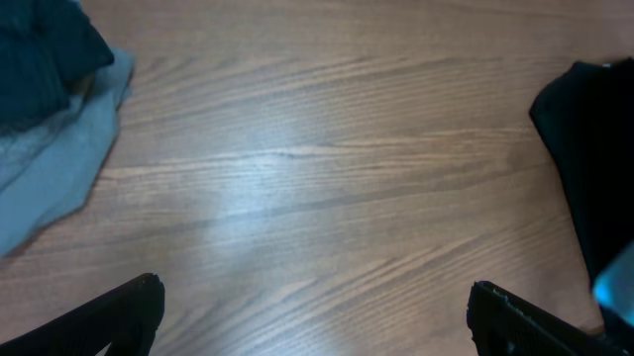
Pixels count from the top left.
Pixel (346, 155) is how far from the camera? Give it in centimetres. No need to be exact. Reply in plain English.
The camera sees pixel (346, 155) at a depth of 43cm.
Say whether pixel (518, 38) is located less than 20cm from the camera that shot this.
No.
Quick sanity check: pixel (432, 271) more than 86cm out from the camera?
No.
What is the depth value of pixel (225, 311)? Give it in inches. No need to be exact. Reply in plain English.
In this image, the depth of pixel (225, 311) is roughly 14in.
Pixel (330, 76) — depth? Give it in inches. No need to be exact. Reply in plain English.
Measured from the camera, pixel (330, 76) is 17in away.
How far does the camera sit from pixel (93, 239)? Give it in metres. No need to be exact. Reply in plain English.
The z-distance from the camera to pixel (93, 239) is 0.32m.
